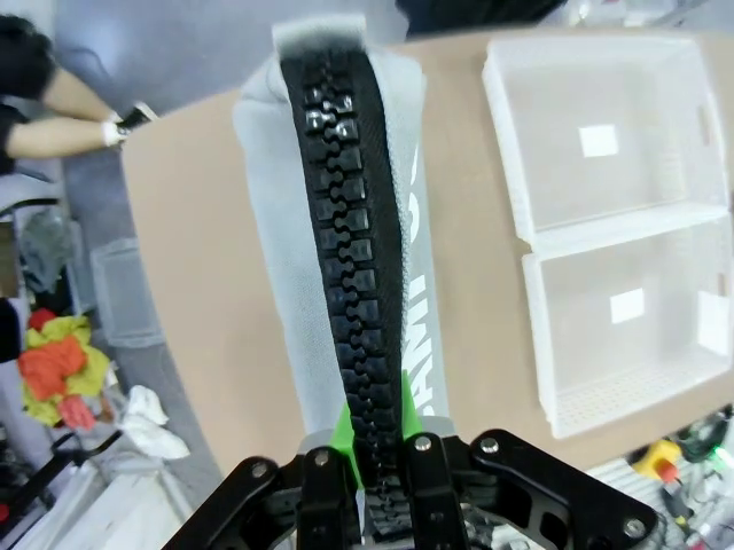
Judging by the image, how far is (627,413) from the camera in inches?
15.95

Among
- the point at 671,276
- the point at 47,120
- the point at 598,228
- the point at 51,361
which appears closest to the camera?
the point at 598,228

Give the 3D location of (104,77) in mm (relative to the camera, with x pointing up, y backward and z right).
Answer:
(774, -1218, -996)

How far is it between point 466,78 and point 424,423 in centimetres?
41.0

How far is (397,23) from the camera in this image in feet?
3.864

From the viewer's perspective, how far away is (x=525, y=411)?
0.488m

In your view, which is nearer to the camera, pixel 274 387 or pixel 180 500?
pixel 274 387

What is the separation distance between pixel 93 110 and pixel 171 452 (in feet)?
4.206

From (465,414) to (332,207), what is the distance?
0.449 meters

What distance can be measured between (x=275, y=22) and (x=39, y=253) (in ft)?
3.862

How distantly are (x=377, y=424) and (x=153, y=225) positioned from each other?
442mm

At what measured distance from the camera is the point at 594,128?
1.370 feet

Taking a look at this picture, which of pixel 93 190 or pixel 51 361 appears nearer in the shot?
pixel 51 361

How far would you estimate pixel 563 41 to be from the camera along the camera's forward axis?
337 mm

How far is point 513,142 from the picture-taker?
35.6cm

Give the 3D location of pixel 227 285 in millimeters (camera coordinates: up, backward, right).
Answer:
(-5, -464, -162)

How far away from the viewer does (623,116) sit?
412mm

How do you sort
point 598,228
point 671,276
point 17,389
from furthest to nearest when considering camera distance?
point 17,389, point 671,276, point 598,228

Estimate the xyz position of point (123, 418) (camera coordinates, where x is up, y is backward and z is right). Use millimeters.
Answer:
(-527, -1345, -937)

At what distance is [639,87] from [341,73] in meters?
0.501

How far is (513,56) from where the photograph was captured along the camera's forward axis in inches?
14.59

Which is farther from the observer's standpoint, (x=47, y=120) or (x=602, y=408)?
(x=47, y=120)

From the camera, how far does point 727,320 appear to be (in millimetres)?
394
